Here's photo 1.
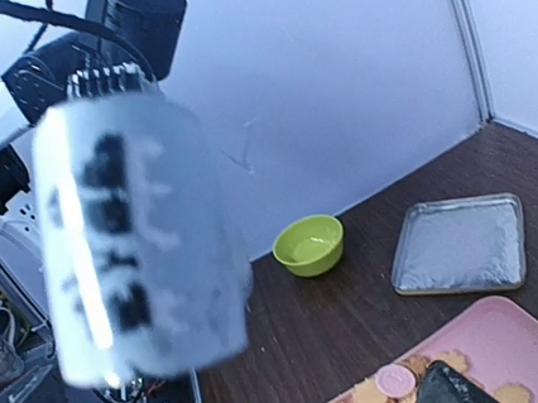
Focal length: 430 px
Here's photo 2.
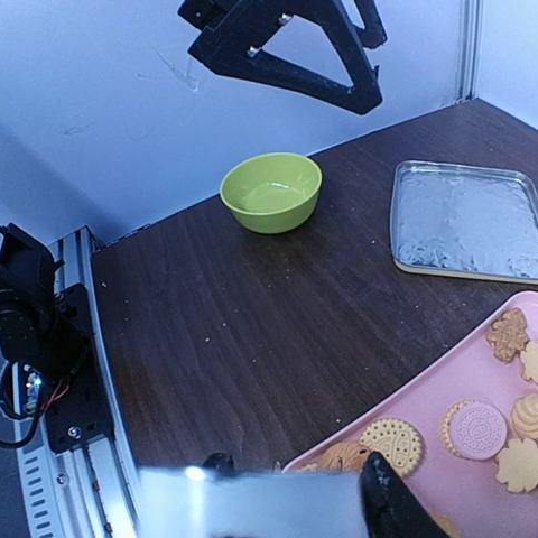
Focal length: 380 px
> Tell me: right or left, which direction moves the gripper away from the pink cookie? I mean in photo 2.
left
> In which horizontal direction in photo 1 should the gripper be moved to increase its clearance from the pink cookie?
left
